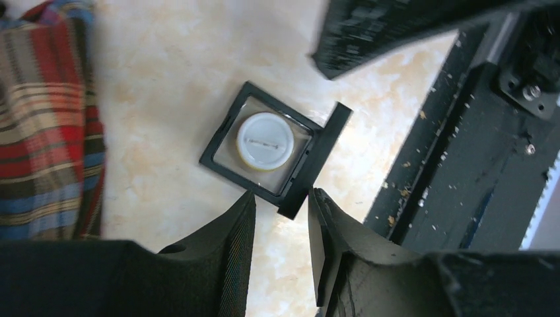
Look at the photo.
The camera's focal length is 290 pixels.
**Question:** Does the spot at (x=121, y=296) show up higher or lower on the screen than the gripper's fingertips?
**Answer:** lower

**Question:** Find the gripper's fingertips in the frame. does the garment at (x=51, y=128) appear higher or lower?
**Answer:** higher

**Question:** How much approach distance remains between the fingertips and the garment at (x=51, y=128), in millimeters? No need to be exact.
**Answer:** 20 mm

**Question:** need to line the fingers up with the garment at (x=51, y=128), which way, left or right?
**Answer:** left

